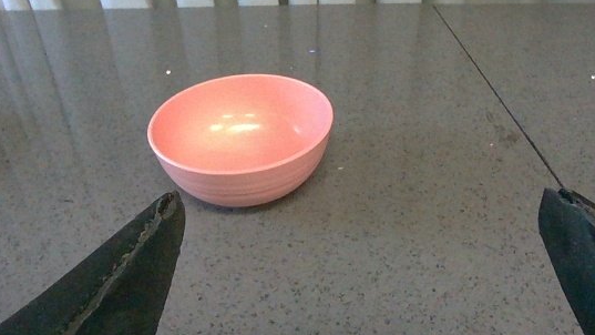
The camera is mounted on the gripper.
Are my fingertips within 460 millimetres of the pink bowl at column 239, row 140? Yes
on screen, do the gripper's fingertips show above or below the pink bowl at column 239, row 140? Below
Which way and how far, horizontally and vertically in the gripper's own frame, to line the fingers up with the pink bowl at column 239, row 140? 72 millimetres to the left; 149 millimetres down
